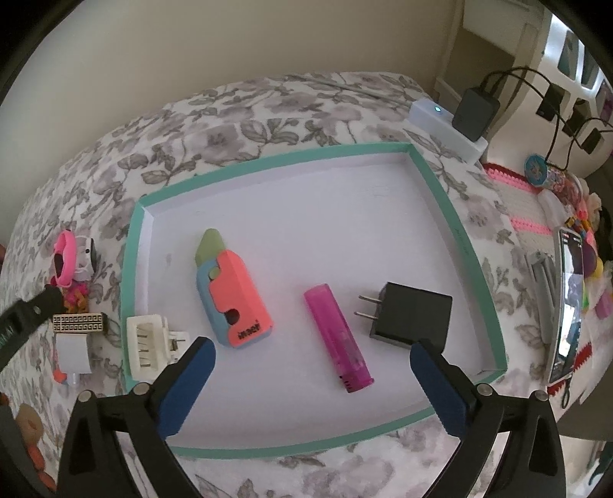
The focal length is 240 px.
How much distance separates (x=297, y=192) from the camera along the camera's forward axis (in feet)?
0.701

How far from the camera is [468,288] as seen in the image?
0.564ft

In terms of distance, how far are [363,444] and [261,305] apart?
5.16 inches

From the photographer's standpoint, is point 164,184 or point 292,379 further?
point 164,184

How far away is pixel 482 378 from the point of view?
0.456 feet

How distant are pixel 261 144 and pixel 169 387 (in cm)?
26.3

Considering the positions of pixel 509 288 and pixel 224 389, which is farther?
pixel 509 288

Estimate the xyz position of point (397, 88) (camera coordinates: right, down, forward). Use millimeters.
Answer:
(153, -322, 305)

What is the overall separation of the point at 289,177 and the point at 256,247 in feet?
0.265

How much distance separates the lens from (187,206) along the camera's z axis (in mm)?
214

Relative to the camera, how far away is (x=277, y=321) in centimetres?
17.3

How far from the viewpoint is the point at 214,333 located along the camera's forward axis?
170 millimetres

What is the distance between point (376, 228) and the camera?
19.9 centimetres

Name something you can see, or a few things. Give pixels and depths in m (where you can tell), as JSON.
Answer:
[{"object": "coral-and-blue toy cutter", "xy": [233, 295], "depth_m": 0.160}, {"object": "teal-rimmed white tray", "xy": [437, 184], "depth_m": 0.186}, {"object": "white power strip", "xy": [444, 122], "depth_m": 0.227}, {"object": "phone", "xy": [568, 306]}, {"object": "pink lighter", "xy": [337, 337], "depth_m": 0.159}, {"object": "cream clip", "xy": [147, 346], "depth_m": 0.142}]

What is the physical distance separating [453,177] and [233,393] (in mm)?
313

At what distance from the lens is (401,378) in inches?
6.11

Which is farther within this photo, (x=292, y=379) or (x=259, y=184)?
(x=259, y=184)

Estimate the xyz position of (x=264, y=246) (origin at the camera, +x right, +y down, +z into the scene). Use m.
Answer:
(-0.039, -0.020, 0.195)
